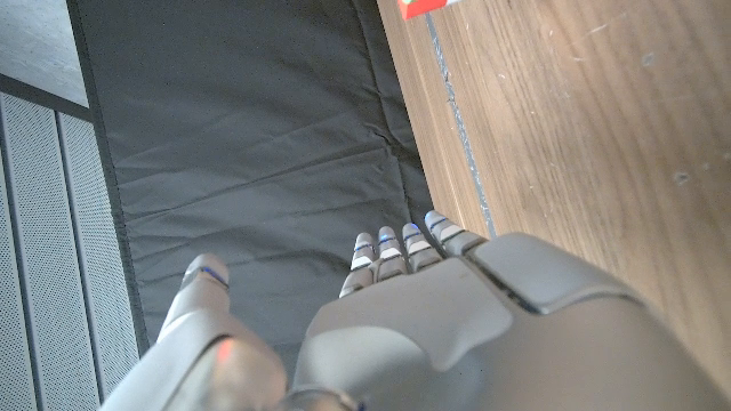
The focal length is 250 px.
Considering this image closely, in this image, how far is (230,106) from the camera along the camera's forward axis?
66.0cm

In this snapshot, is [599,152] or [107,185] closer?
[599,152]

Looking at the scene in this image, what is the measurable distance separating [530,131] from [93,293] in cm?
160.1

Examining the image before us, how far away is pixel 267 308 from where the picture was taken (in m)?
0.633

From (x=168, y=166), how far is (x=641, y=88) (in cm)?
85.9

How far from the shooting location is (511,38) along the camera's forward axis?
0.573ft

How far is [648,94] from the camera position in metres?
0.102

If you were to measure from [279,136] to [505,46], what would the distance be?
55.1 cm

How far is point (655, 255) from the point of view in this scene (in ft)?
0.375

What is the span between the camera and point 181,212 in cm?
67.6

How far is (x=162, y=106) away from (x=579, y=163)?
2.915ft

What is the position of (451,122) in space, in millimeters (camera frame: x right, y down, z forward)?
(116, -104, 322)

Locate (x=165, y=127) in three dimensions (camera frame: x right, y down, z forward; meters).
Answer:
(-0.527, -0.211, 0.687)

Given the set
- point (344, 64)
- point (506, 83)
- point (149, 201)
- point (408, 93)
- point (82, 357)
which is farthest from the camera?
point (82, 357)

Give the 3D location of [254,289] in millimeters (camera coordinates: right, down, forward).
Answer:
(-267, 179, 640)

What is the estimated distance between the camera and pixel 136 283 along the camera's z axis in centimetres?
69.2

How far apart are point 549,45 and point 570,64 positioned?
1.9 cm

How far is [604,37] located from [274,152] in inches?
24.36

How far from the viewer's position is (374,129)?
1.959ft

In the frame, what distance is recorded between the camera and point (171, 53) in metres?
0.688

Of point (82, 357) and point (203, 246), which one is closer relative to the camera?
point (203, 246)

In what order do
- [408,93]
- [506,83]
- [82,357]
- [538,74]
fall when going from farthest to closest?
1. [82,357]
2. [408,93]
3. [506,83]
4. [538,74]

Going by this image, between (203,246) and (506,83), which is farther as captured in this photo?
(203,246)
